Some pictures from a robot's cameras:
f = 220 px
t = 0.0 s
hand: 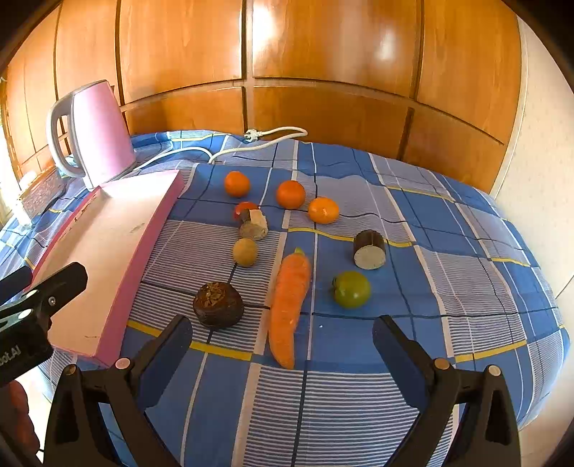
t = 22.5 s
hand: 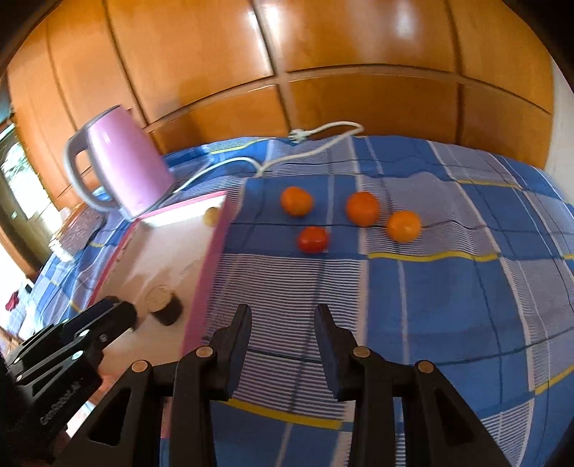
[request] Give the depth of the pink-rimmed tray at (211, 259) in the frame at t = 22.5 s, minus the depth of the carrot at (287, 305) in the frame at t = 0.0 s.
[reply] 5.9 centimetres
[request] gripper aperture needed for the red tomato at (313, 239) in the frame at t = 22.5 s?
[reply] 3.3 centimetres
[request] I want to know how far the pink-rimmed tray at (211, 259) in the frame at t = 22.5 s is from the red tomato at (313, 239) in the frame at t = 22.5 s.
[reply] 10.7 centimetres
